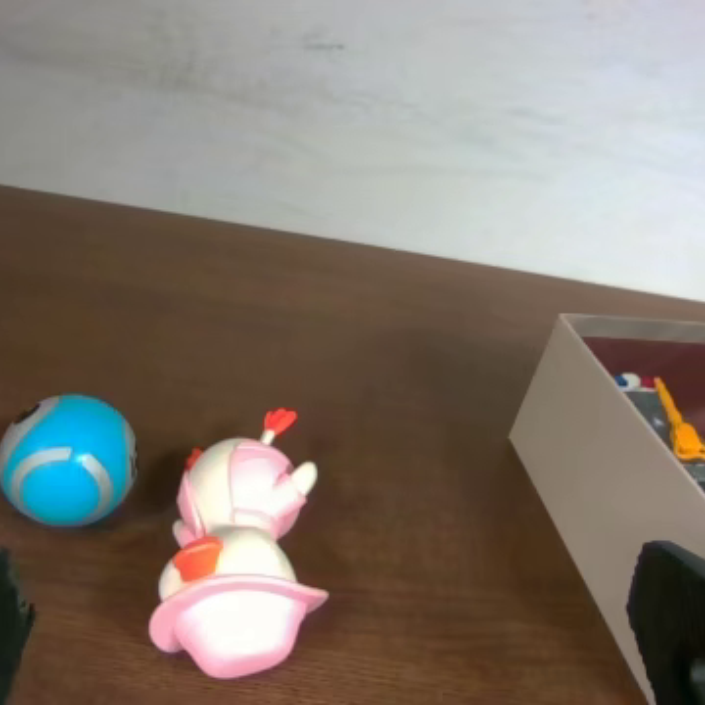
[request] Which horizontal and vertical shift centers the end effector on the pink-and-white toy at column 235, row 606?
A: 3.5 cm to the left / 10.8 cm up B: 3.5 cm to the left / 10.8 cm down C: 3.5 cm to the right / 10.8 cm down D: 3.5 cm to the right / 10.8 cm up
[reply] B
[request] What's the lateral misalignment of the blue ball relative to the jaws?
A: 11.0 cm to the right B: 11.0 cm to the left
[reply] B
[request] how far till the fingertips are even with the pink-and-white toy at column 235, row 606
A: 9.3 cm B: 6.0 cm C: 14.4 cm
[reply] A
